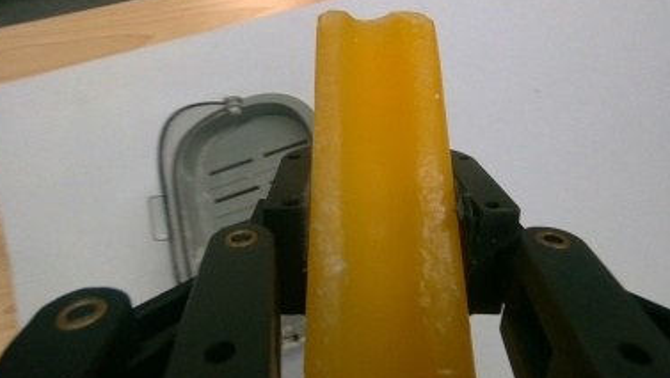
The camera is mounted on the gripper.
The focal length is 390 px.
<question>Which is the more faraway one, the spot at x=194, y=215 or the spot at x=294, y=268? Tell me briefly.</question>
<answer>the spot at x=194, y=215</answer>
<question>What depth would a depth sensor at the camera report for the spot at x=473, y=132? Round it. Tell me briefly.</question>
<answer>Its depth is about 27 cm.</answer>
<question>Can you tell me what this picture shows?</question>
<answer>A black robotic gripper holds a long, yellow, waxy-looking block with a groove down its middle, above a white surface with a grey slotted tray-like object on it.</answer>
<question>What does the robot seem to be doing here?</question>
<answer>Gripping and holding up an object</answer>
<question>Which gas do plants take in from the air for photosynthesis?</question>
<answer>Carbon dioxide</answer>
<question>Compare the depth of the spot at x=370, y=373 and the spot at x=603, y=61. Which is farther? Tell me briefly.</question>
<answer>The spot at x=603, y=61 lies farther out.</answer>
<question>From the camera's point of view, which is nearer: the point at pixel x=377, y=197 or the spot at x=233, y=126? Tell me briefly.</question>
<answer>Going with the point at pixel x=377, y=197.</answer>
